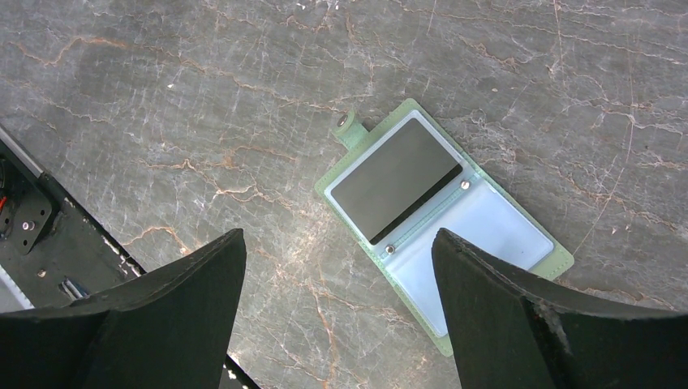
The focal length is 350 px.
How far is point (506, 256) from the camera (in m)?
0.23
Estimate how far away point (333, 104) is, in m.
0.29
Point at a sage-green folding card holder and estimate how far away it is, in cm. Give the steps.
Location: (471, 207)
Edges: (370, 258), (483, 171)
Span in the image = √((483 − 370)² + (258 − 171)²) = 143 px
Actual span ≈ 10.2 cm
Depth = focal length × actual span / span in the image = 350 × 10.2 / 143 = 25.0 cm
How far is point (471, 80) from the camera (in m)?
0.26
